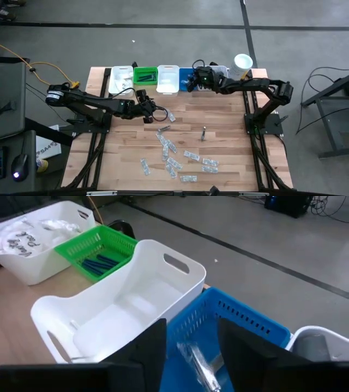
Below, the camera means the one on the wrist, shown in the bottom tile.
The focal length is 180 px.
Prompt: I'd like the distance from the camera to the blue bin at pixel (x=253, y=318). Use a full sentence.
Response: The blue bin at pixel (x=253, y=318) appears at a camera distance of 22 centimetres.

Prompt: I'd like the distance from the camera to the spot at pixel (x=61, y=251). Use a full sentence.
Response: The spot at pixel (x=61, y=251) appears at a camera distance of 35 centimetres.

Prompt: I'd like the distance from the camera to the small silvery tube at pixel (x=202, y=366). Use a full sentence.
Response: The small silvery tube at pixel (x=202, y=366) appears at a camera distance of 23 centimetres.

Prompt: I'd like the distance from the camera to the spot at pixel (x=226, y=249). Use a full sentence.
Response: The spot at pixel (x=226, y=249) appears at a camera distance of 183 centimetres.

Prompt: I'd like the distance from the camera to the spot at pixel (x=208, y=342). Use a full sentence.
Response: The spot at pixel (x=208, y=342) appears at a camera distance of 25 centimetres.

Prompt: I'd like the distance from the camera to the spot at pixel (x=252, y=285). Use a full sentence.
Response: The spot at pixel (x=252, y=285) appears at a camera distance of 147 centimetres.

